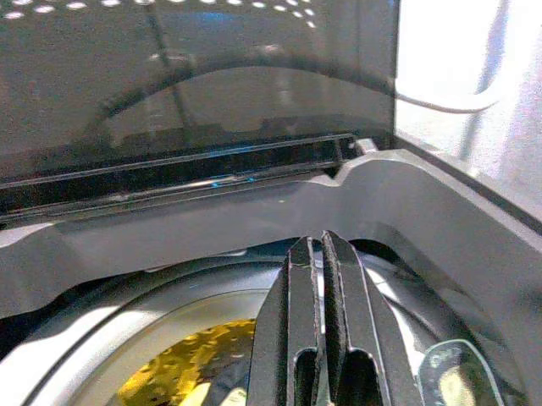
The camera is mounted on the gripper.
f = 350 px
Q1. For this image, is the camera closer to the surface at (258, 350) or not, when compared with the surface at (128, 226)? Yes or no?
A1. Yes.

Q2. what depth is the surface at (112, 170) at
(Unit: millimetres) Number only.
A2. 303

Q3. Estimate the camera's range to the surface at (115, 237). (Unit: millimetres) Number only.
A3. 317

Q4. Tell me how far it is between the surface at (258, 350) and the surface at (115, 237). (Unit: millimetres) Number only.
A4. 284

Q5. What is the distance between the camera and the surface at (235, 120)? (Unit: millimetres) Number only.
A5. 321

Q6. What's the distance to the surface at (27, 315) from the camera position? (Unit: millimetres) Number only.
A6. 332

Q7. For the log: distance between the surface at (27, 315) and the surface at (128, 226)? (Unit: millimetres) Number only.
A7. 138

